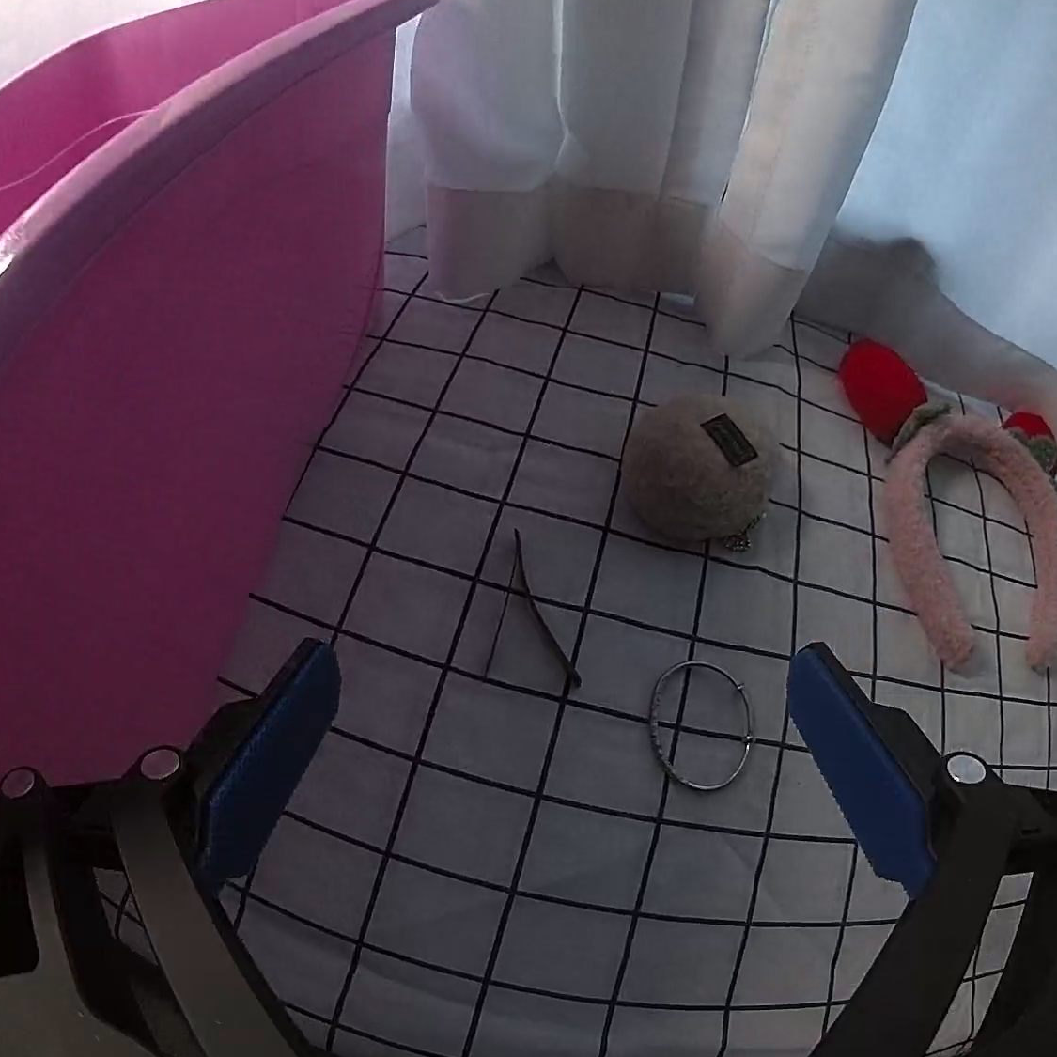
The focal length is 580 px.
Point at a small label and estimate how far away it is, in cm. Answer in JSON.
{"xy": [731, 439], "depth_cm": 23.5}
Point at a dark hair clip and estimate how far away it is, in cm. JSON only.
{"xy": [533, 613], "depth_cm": 22.7}
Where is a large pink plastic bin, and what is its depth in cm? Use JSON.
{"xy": [96, 383], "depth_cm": 9.1}
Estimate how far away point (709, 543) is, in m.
0.254
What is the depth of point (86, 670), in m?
0.102
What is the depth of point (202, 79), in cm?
8.2
